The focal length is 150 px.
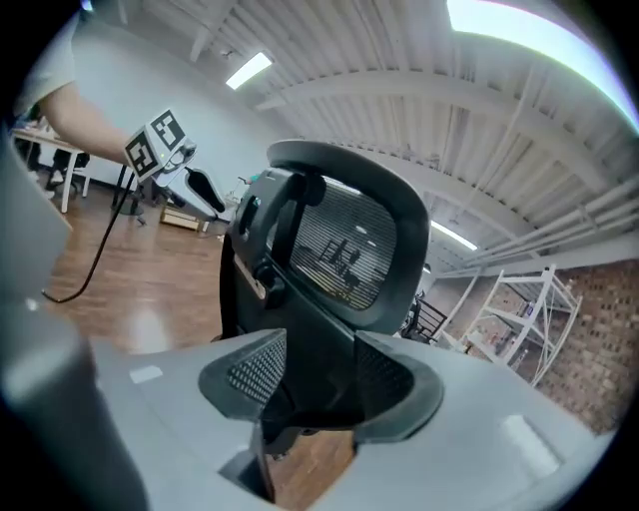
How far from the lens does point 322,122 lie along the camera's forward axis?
250.0cm

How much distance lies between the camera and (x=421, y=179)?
2.12m

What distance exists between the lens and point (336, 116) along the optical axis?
7.040 ft

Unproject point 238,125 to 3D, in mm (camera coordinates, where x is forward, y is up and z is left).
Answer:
(2333, 2712, 1742)

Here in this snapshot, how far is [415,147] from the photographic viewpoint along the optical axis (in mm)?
1863

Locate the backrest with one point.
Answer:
(345, 250)

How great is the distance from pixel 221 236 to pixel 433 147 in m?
4.06

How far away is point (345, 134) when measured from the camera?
2550mm

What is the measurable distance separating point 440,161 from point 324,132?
7.992ft

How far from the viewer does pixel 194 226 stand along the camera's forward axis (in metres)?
2.23

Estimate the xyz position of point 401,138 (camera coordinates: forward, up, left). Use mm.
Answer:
(1868, 1847, -1272)

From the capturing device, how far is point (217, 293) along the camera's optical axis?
4.771ft

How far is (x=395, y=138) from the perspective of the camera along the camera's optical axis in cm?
194.1
